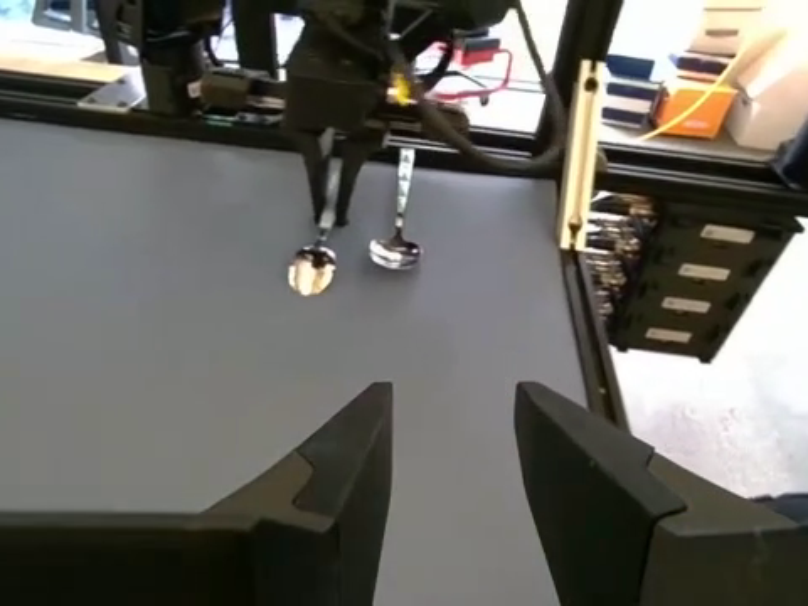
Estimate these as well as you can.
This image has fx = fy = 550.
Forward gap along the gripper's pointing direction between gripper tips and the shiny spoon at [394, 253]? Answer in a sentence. The approach-axis offset between the TCP and the shiny spoon at [394, 253] is 10.5 in.
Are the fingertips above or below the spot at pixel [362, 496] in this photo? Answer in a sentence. In the photo, the fingertips are above the spot at pixel [362, 496].
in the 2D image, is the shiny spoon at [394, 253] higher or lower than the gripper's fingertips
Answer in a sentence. The shiny spoon at [394, 253] is higher in the 2D image.
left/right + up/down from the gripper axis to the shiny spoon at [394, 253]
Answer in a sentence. The in-plane displacement from the gripper axis to the shiny spoon at [394, 253] amounts to 0.6 in left and 1.4 in down.
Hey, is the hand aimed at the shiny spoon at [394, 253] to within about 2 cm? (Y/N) N
